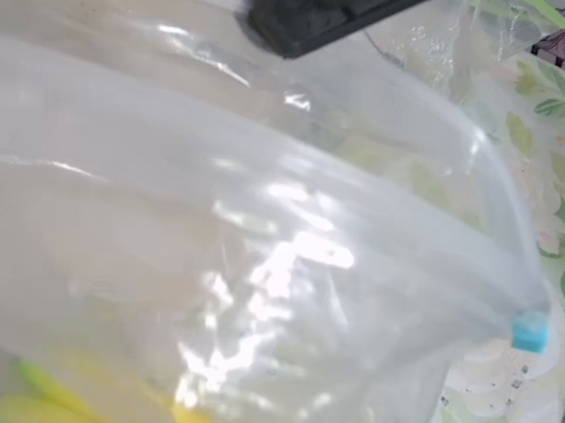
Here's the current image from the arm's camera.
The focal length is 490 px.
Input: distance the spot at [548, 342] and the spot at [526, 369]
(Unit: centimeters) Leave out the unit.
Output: 3.3
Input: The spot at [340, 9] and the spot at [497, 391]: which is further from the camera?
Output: spot at [497, 391]
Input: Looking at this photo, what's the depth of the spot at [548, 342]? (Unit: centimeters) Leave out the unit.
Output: 41.9
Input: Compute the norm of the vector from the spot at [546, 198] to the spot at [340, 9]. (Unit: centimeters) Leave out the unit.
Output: 45.2
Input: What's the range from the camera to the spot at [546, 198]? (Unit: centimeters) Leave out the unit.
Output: 51.0
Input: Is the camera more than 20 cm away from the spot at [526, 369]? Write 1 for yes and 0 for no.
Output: 1
